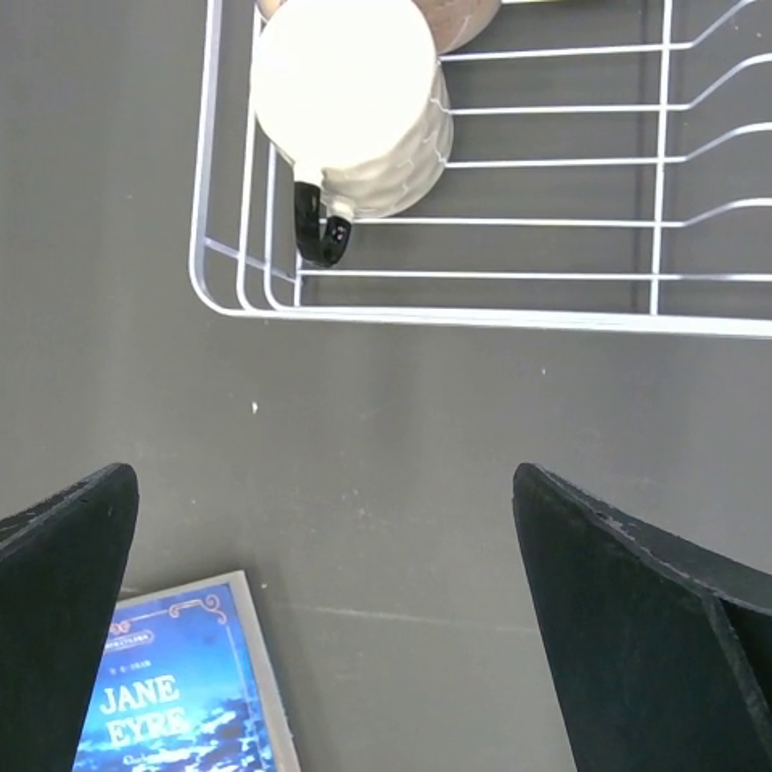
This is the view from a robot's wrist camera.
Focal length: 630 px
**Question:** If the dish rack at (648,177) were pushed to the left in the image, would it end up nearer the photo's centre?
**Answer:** yes

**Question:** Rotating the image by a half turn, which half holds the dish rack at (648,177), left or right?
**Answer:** left

